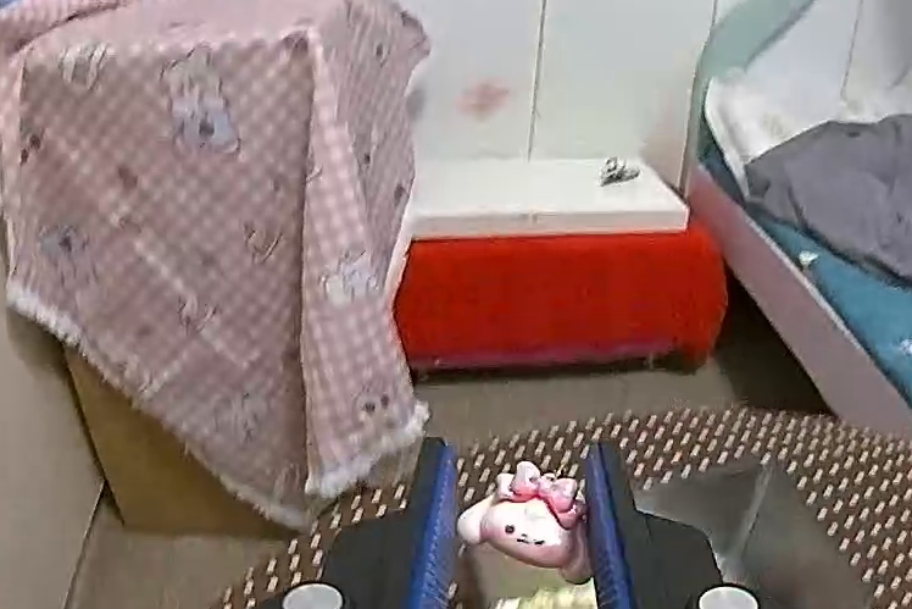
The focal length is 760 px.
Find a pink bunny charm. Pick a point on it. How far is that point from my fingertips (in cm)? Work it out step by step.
Where the fingertips would meet: pixel (519, 474), depth: about 13.1 cm
Pink bunny charm: pixel (533, 516), depth: about 12.6 cm
Ahead = object depth - fingertip depth = 12.6 - 13.1 = -0.5 cm
Right of the fingertips: about 0.2 cm
Down from the fingertips: about 0.6 cm
Total distance = sqrt(ahead^2 + right^2 + down^2) = sqrt((-0.5)^2 + 0.2^2 + 0.6^2) = 0.8 cm
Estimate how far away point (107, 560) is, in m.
1.075
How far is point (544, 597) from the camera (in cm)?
31.8
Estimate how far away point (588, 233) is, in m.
1.464
